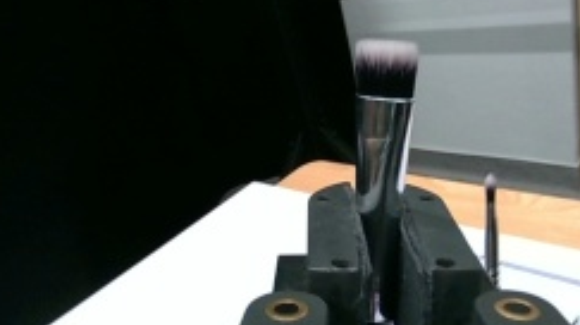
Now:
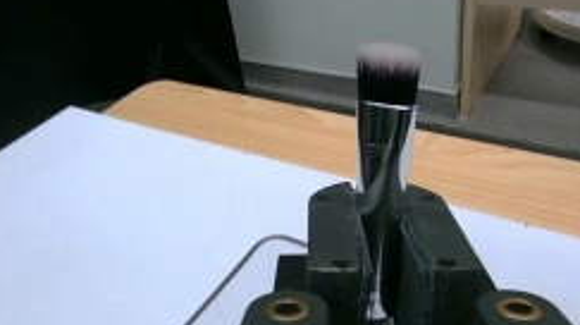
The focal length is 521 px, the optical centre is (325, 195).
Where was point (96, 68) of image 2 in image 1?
[248, 155]
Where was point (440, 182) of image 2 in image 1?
[543, 232]
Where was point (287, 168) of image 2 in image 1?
hidden
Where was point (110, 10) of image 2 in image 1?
[261, 107]
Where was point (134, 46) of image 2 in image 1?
[279, 136]
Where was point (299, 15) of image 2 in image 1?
[422, 101]
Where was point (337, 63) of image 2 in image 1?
[458, 143]
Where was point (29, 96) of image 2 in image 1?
[197, 180]
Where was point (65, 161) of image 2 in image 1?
[255, 220]
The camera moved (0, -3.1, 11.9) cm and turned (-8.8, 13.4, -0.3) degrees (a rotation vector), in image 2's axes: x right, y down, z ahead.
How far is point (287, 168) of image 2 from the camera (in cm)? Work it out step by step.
Same point in image 1: hidden, so can't triangulate
Estimated depth ≈ 36.1 cm
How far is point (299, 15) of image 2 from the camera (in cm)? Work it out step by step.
Same point in image 1: (422, 101)
Lens distortion: small
With the camera's turn undone = (422, 101) rotated by (8.8, -13.4, 0.3) degrees = (301, 17)
Shift in x = 301 - 299 = 2 px, too small to triangulate
Estimated depth ≈ 149.2 cm
